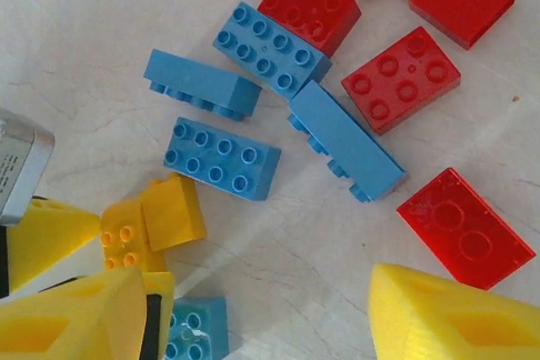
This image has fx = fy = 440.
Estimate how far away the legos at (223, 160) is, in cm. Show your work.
Actual size ~ 6.5 cm
Endpoints: (169, 143), (273, 177)
Size in pixels = sqrt((273 - 169)**2 + (177 - 143)**2) = 109 px
Distance from the camera = focal length * actual size / size in pixels = 440 * 6.5 / 109 = 26.2 cm
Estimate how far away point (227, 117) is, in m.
0.249
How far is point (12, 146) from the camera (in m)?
0.174
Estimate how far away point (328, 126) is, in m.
0.211
